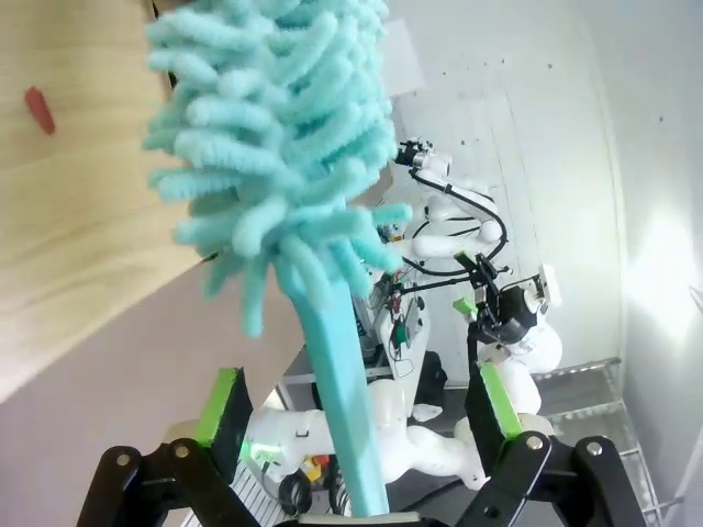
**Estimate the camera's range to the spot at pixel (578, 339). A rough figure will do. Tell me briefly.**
12 ft, roughly.

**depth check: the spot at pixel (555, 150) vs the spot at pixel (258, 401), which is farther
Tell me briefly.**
The spot at pixel (555, 150) is further away.

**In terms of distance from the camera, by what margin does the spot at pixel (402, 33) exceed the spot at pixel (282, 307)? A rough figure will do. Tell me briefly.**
Depth difference is 3 ft.

